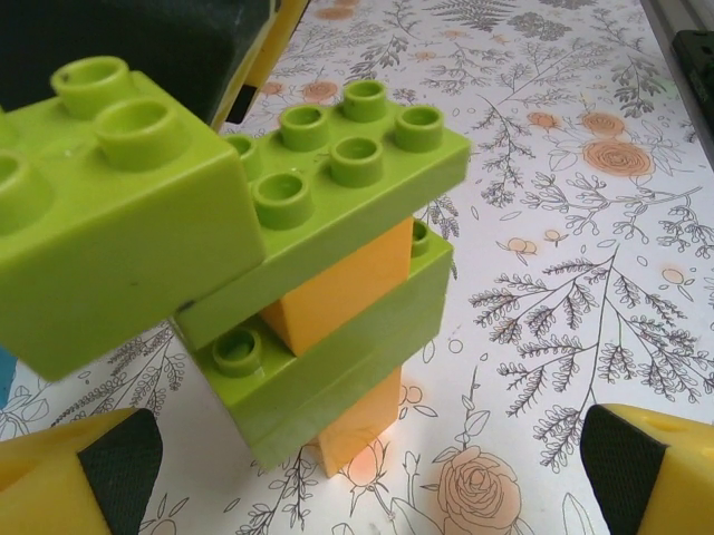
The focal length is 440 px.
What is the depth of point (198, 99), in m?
0.072
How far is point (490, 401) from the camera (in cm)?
15.9
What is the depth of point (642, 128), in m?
0.284
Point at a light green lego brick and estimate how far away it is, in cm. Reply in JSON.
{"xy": [127, 214], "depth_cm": 4.5}
